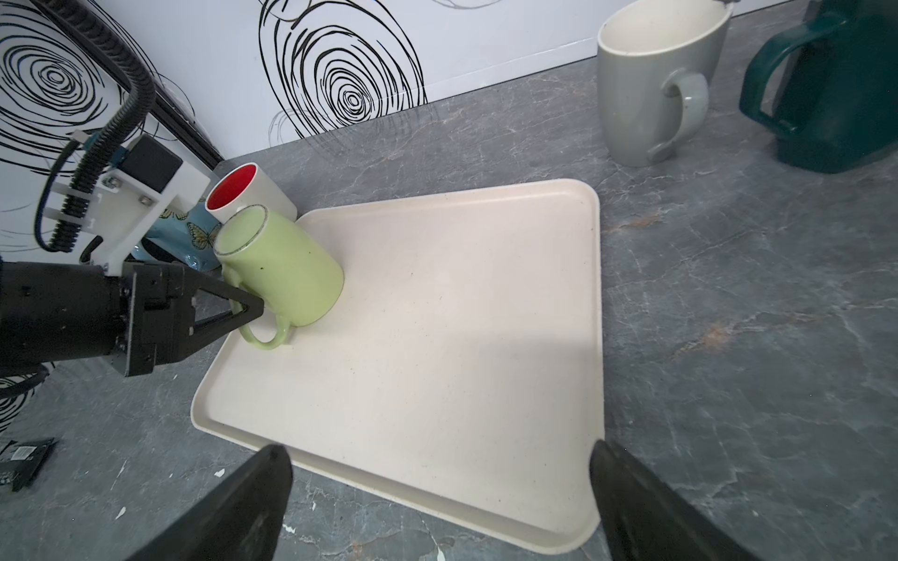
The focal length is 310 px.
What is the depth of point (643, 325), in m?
0.219
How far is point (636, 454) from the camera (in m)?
0.184
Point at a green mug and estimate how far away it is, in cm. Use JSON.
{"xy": [276, 263], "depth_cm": 28.0}
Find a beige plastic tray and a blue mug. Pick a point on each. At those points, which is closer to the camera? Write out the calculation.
Beige plastic tray: pixel (431, 396), depth ≈ 24.6 cm
Blue mug: pixel (182, 232), depth ≈ 42.6 cm
Compare the depths: 24.6 < 42.6
Closer to the camera: beige plastic tray
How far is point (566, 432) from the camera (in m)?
0.200
